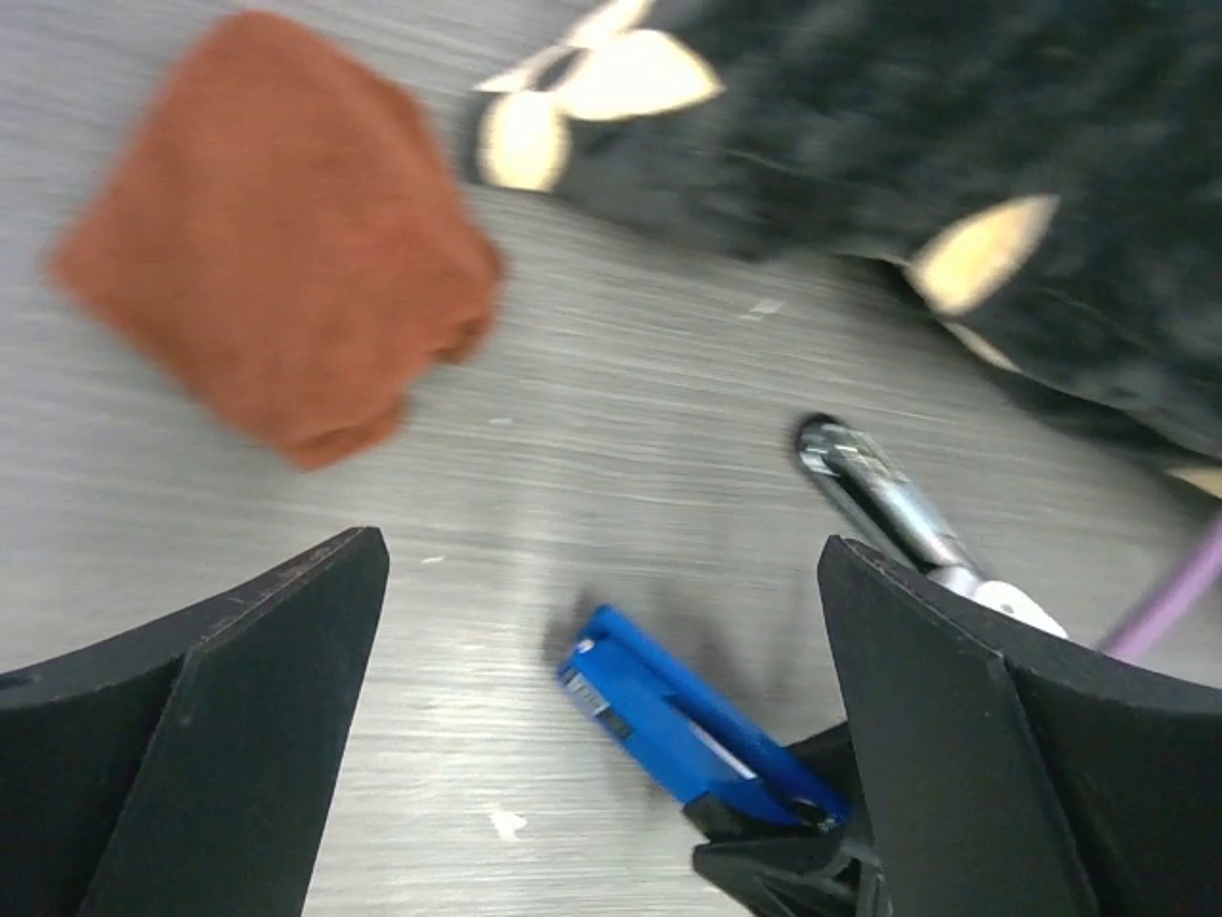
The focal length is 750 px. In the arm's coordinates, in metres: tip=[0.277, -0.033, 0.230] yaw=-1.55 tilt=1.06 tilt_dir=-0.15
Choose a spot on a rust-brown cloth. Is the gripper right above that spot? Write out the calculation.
Rust-brown cloth: pixel (281, 243)
Where the gripper would land: (469, 563)
Gap right in the image: about -0.083 m
Gap up in the image: about 0.115 m
Image right, in the arm's axes = (cos(yaw), sin(yaw)) = (cos(-1.55), sin(-1.55)) = (0.021, -1.000)
Image up, in the arm's axes = (-sin(yaw), cos(yaw)) = (1.000, 0.021)
Move = gap right * image right + gap up * image up = -0.083 * (0.021, -1.000) + 0.115 * (1.000, 0.021) = (0.113, 0.085) m
Goal = tip + move = (0.277, -0.033) + (0.113, 0.085) = (0.390, 0.052) m
Length of the move = sqrt(0.113^2 + 0.085^2) = 0.141 m
Lined up (within 0.02 m)? 0.141 >= 0.02, so no
